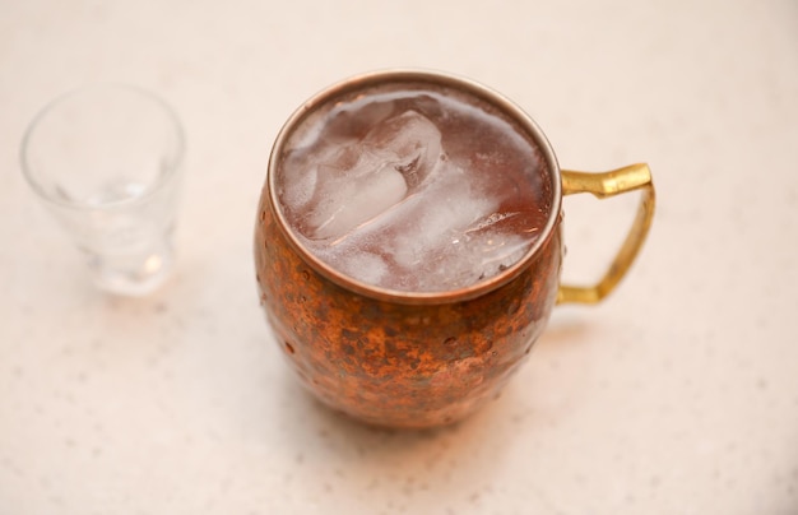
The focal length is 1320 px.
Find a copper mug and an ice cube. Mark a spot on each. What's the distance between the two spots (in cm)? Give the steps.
Copper mug: at (423, 326), depth: about 34.9 cm
Ice cube: at (371, 175), depth: about 37.6 cm
Difference in the image plane: about 4.4 cm
Depth difference = 37.6 - 34.9 = 2.7 cm
Straight-line distance = sqrt(difference in the image plane^2 + depth difference^2) = sqrt(4.4^2 + 2.7^2) = 5.2 cm
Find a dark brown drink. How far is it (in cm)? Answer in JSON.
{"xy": [413, 188], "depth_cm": 37.6}
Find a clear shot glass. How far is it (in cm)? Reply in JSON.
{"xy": [110, 181], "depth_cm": 47.1}
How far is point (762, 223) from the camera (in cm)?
47.2
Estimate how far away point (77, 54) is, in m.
0.504
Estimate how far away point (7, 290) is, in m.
0.441
